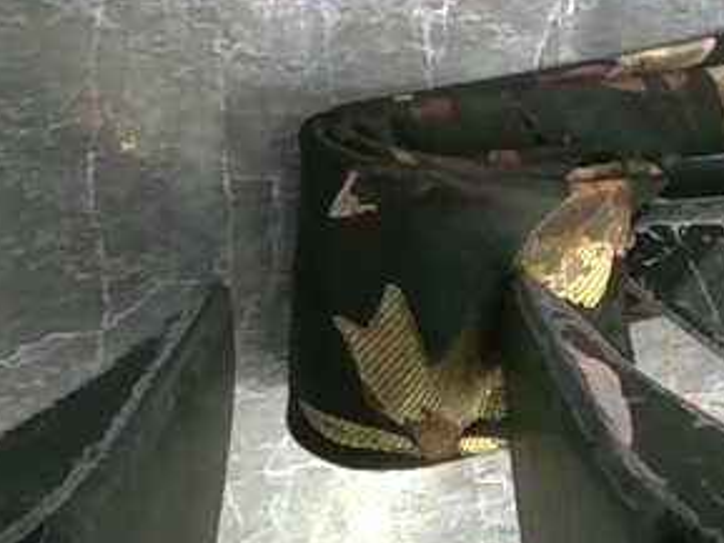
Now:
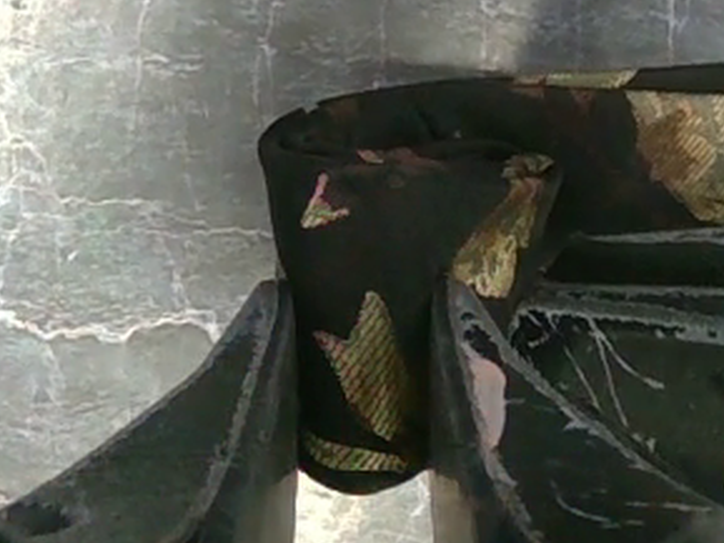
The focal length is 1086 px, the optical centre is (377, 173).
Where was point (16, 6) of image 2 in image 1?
out of view
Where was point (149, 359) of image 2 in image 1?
out of view
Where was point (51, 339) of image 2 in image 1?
out of view
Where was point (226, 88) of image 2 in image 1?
out of view
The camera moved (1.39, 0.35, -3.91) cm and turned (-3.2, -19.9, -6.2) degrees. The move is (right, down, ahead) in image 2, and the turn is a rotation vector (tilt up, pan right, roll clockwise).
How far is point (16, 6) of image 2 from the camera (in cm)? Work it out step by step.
Same point in image 1: out of view, so can't triangulate
Depth ≈ 17.1 cm
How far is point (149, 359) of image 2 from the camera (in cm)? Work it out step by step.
Same point in image 1: out of view, so can't triangulate
Depth ≈ 18.9 cm
